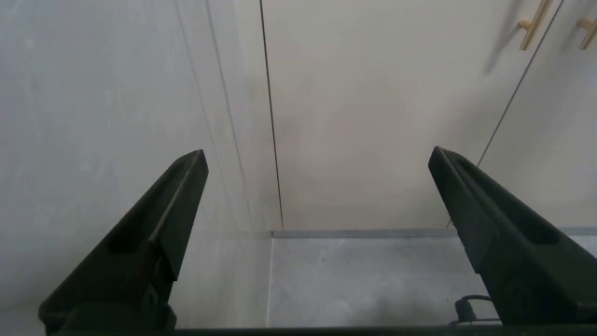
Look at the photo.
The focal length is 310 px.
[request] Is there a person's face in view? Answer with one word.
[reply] No
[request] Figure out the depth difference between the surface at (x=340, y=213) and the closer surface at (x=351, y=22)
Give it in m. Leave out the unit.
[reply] 0.266
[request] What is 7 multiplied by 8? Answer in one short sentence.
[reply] Seven multiplied by eight is 56.
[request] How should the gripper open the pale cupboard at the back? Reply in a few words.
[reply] Grip the handle and pull gently.
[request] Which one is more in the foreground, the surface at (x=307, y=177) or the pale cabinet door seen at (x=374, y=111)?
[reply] pale cabinet door seen at (x=374, y=111)
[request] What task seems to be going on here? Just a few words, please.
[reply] Possibly approaching a cabinet to open it
